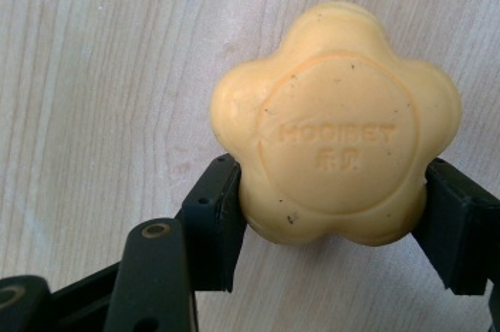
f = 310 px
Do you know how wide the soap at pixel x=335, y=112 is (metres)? 0.054 metres.
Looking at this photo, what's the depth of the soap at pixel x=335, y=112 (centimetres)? 6.3 centimetres.
